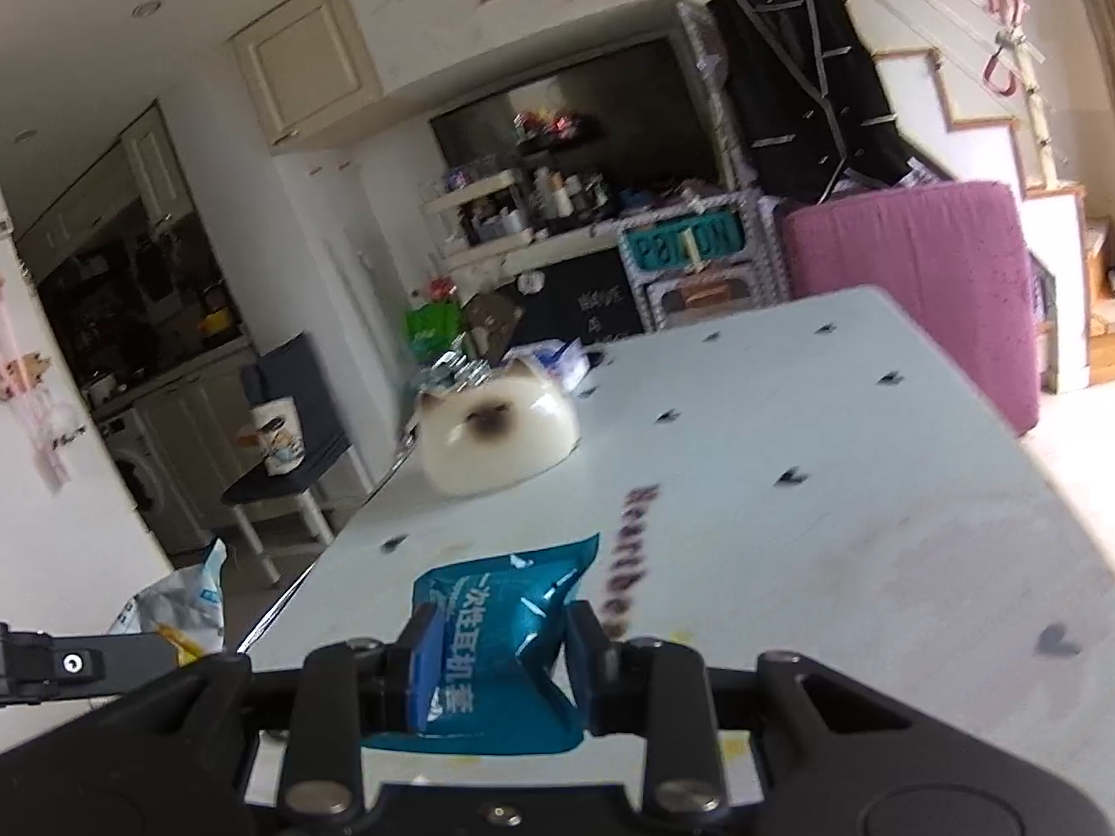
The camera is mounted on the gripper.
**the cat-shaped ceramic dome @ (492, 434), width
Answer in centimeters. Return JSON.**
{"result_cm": 11.1}

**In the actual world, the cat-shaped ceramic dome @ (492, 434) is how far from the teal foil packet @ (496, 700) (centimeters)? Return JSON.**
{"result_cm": 52.6}

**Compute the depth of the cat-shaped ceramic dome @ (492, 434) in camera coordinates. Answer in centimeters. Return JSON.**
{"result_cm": 64.6}

